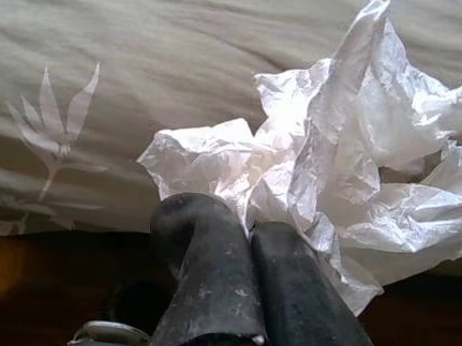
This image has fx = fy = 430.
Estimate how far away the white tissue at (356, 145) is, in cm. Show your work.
Physical size ≈ 6.4 cm
Endpoints: (309, 69), (432, 266)
Size in pixels = √((432 − 309)² + (266 − 69)²) = 232 px
Distance = focal length × physical size ÷ size in pixels = 430 × 6.4 ÷ 232 = 11.9 cm
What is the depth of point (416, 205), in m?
0.11
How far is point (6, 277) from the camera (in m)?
0.64
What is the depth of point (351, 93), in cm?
10.7
